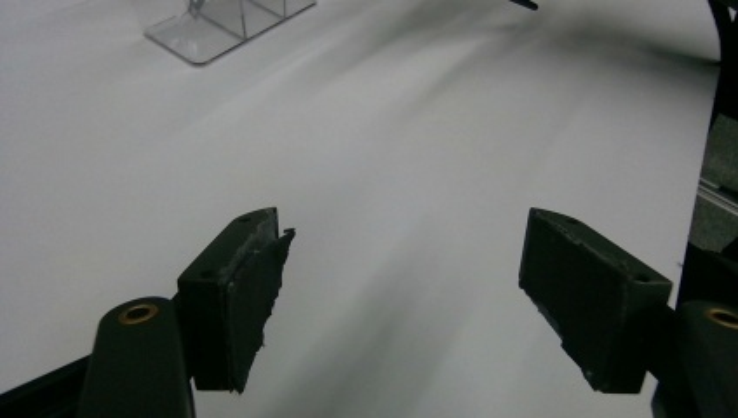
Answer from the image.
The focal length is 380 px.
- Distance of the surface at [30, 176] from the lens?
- 7.5 inches
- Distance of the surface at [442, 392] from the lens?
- 6.3 inches
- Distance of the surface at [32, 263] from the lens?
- 6.6 inches
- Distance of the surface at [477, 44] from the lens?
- 12.4 inches
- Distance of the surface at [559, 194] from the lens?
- 9.2 inches
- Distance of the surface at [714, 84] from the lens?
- 13.0 inches
